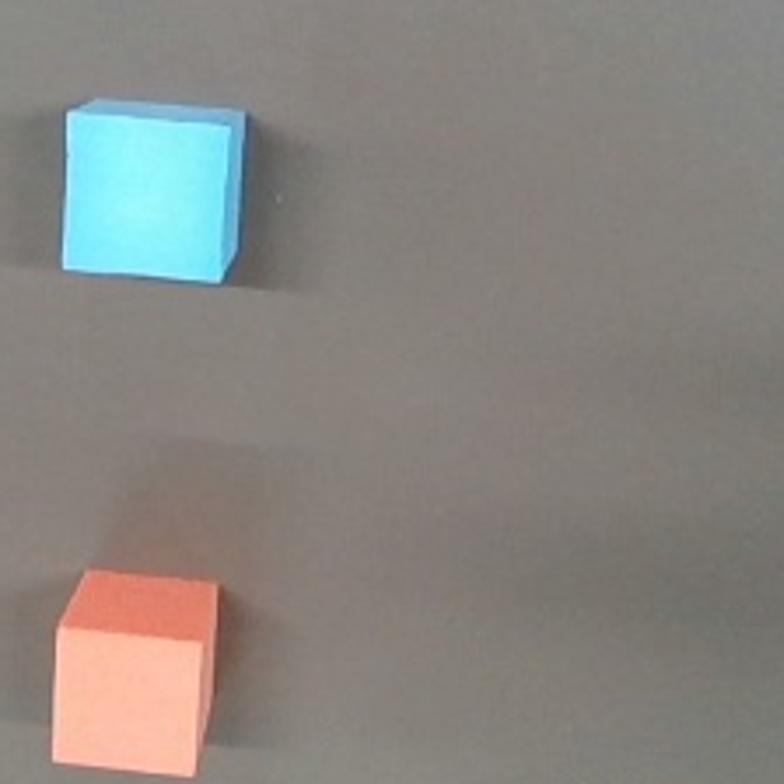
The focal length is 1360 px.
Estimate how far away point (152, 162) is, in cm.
49.8
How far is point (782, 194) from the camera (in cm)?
54.8
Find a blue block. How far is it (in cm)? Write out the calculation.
Pixel: (148, 211)
Edges: (67, 185), (238, 196)
Span in the image = √((238 − 67)² + (196 − 185)²) = 171 px
True span ≈ 6.3 cm
Depth = focal length × true span ÷ span in the image = 1360 × 6.3 ÷ 171 = 50.1 cm
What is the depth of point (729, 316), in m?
0.562
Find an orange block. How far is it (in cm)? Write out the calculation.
Pixel: (134, 649)
Edges: (125, 767), (142, 575)
Span in the image = √((142 − 125)² + (767 − 575)²) = 193 px
True span ≈ 8.1 cm
Depth = focal length × true span ÷ span in the image = 1360 × 8.1 ÷ 193 = 57.1 cm
